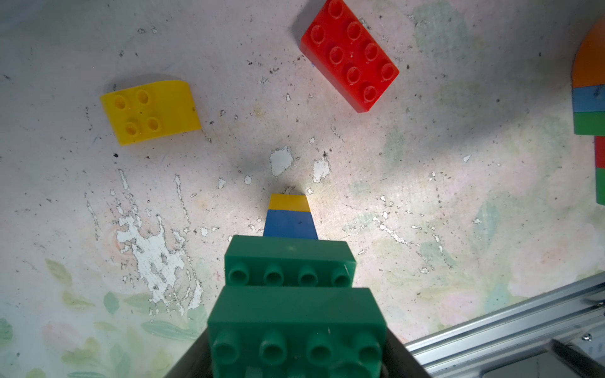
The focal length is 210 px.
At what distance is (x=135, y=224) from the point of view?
0.192 metres

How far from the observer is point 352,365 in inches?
2.63

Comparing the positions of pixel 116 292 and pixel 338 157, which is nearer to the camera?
pixel 338 157

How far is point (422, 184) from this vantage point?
0.191 m

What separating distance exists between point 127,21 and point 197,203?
0.417 feet

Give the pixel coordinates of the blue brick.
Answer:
[289, 224]

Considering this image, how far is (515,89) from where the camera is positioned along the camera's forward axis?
0.550 ft

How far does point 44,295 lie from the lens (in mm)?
214

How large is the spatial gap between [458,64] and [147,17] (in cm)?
22.5

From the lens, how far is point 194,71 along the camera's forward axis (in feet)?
0.510

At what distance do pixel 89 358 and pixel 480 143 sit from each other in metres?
0.457

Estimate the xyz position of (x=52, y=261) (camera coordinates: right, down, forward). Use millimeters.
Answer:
(-232, 52, 201)

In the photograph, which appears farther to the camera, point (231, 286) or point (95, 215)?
point (95, 215)

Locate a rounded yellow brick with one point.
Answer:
(150,111)

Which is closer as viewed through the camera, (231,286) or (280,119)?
(231,286)

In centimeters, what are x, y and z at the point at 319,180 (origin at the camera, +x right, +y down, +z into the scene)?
(2.0, -1.8, 18.6)

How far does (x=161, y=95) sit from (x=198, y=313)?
0.199m

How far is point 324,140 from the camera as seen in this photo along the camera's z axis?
6.88 inches

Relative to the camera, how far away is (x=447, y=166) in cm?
18.6

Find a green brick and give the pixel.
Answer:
[296,330]
